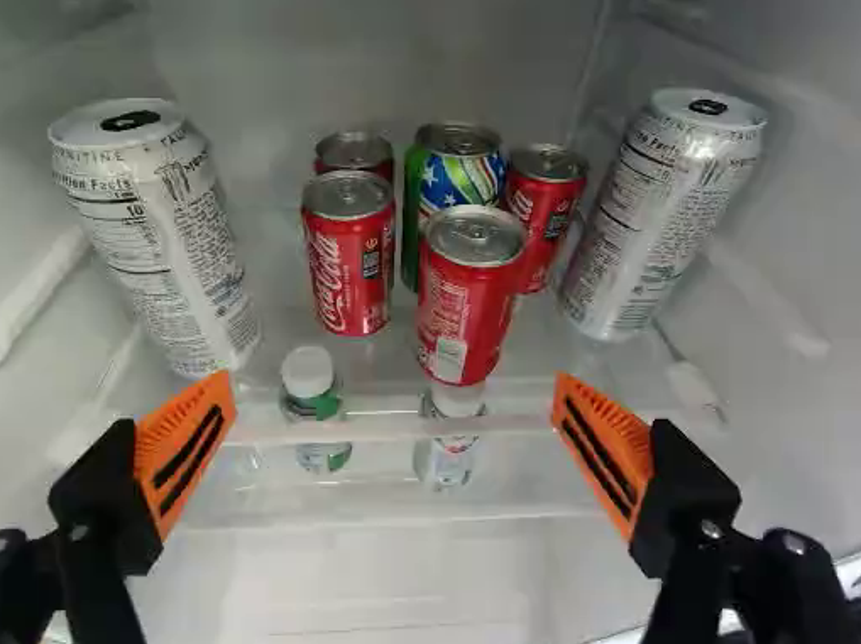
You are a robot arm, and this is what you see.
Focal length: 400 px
check: width of the foremost red soda can at pixel (466, 301) < 2 cm? True or false? -> false
real length of the foremost red soda can at pixel (466, 301)? Use centimeters. -> around 11 cm
